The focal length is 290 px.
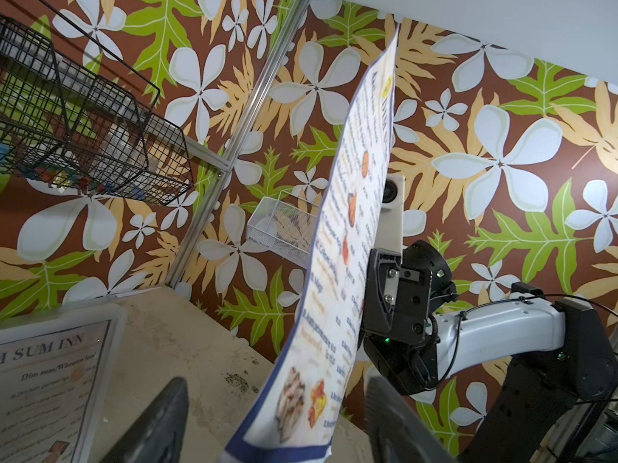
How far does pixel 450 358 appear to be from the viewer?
356mm

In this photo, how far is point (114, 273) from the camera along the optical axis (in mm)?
649

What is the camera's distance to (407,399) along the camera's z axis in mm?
772

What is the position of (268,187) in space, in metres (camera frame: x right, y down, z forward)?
(-0.126, -0.123, 0.850)

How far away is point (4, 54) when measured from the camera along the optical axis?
0.282 meters

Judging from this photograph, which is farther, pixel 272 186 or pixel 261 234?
pixel 272 186

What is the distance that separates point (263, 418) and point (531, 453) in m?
0.523

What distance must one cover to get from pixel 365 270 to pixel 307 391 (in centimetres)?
8.9

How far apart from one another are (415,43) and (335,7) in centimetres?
25.4

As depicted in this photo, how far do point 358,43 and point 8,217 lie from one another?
86.9 cm

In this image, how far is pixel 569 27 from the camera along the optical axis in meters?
0.714

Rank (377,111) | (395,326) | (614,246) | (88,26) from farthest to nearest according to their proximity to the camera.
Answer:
(614,246), (88,26), (395,326), (377,111)

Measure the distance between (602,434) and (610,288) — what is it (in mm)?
287

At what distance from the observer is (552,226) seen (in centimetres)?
71.5

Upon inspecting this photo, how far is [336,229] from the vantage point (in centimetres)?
12.1

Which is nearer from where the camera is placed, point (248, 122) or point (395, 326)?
point (395, 326)

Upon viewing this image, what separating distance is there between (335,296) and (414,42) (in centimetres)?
85.8

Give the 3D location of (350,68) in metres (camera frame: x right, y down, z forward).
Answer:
(0.112, -0.430, 0.813)

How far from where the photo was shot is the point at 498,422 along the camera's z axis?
0.443 metres

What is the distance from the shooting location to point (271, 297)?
842 millimetres

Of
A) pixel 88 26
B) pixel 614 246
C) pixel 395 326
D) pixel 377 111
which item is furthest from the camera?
pixel 614 246

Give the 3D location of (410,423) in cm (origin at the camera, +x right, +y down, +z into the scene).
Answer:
(2.5, 4.5, 7.5)

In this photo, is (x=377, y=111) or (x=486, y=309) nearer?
(x=377, y=111)
